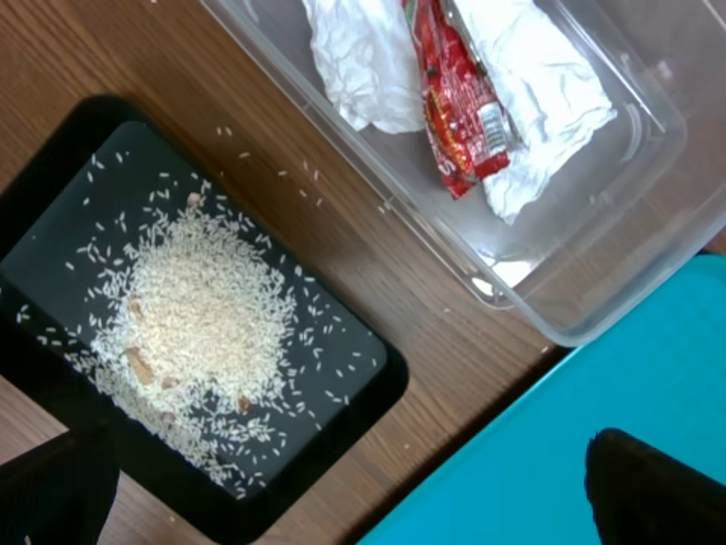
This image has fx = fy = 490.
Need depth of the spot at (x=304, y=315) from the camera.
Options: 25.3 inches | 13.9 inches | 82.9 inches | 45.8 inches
13.9 inches
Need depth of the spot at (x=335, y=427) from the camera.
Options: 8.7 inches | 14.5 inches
14.5 inches
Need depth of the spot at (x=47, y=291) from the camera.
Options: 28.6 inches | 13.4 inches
13.4 inches
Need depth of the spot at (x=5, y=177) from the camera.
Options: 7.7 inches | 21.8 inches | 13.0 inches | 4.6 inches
13.0 inches
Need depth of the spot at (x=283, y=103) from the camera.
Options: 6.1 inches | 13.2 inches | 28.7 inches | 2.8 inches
13.2 inches
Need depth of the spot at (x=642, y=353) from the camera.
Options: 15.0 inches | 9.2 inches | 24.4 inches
15.0 inches
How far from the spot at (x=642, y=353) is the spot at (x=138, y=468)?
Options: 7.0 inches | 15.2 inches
15.2 inches
